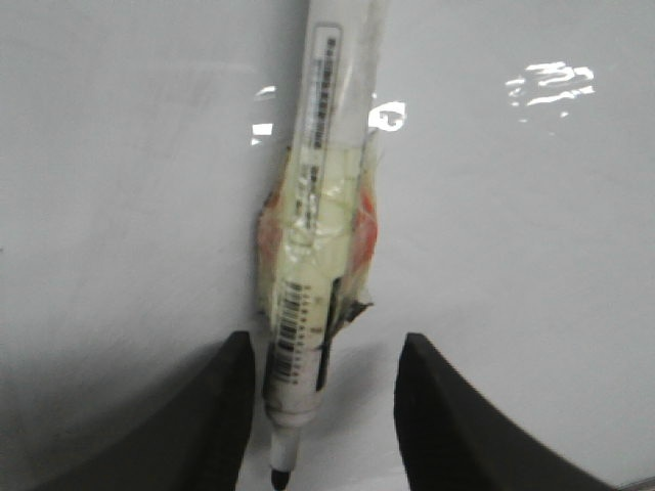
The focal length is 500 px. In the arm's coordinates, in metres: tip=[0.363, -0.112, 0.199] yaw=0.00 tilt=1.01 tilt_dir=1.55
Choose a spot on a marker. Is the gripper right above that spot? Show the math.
Marker: pixel (317, 222)
Going straight down, the gripper lands at: (326, 368)
Offset right in the picture ≈ -0.004 m
Offset up in the picture ≈ 0.018 m
Picture right, in the arm's axes = (cos(yaw), sin(yaw)) = (cos(0.00), sin(0.00)) = (1.000, 0.000)
Picture up, in the arm's axes = (-sin(yaw), cos(yaw)) = (0.000, 1.000)
Move = offset right × picture right + offset up × picture up = -0.004 × (1.000, 0.000) + 0.018 × (0.000, 1.000) = (-0.004, 0.018) m
Target = tip + move = (0.363, -0.112) + (-0.004, 0.018) = (0.359, -0.094) m
Length of the move = √((-0.004)² + 0.018²) = 0.018 m
Lined up (within 0.02 m)? 0.018 < 0.02, so yes
